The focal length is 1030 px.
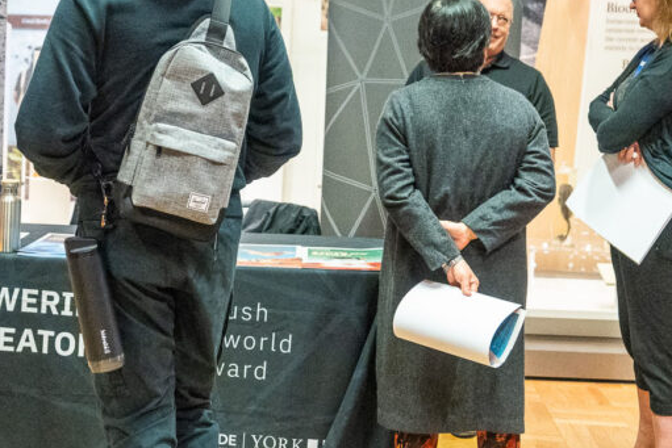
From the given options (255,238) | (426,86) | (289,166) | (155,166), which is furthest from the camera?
(289,166)

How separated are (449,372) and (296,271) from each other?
50cm

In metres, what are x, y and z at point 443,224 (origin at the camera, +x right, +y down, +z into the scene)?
(0.25, 0.00, 2.42)

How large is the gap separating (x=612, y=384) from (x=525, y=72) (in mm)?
1701

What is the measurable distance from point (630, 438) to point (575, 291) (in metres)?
0.98

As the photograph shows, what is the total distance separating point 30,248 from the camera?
2876 mm

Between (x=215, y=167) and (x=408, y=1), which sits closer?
(x=215, y=167)

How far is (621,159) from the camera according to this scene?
281cm

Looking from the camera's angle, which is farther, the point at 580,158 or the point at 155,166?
the point at 580,158

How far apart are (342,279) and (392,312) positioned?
262 mm

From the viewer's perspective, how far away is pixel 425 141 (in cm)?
242

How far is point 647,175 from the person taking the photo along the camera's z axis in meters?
2.74

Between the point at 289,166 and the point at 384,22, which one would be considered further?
the point at 289,166

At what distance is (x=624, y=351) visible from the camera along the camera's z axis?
4483mm

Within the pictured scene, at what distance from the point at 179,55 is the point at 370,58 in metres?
2.06

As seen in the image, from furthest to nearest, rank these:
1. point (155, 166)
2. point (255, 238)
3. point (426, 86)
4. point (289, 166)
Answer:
point (289, 166) → point (255, 238) → point (426, 86) → point (155, 166)

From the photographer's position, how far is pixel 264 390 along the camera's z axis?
9.20 feet

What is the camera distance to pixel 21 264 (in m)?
2.75

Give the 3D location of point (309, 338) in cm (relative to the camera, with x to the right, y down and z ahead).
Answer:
(-7, 30, 277)

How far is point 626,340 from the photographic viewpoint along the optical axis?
2.96m

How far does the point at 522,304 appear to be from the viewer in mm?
2518

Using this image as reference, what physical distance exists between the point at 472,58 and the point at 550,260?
7.68 ft

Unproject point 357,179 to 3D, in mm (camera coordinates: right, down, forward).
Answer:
(74, -163, 3708)
